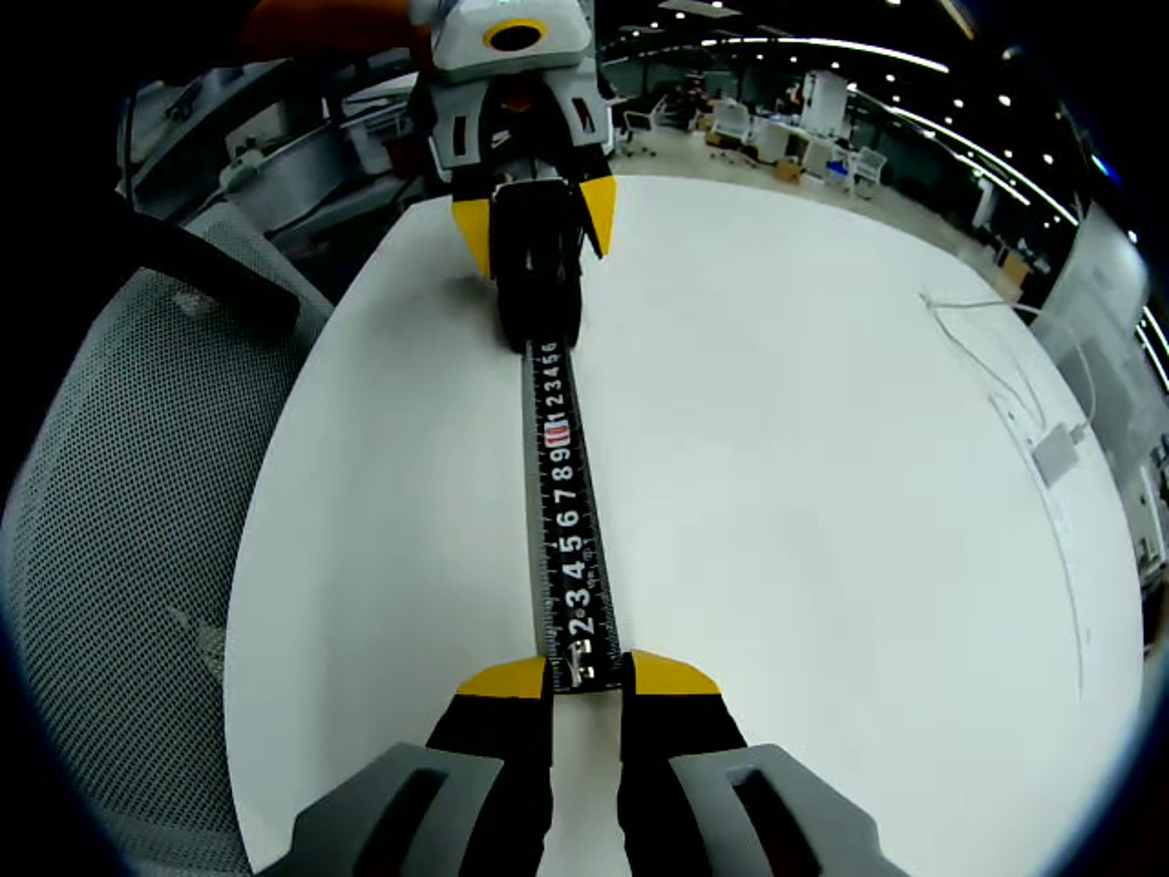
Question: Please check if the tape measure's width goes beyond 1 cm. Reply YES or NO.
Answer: YES.

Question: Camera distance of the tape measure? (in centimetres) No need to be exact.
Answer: 12 cm.

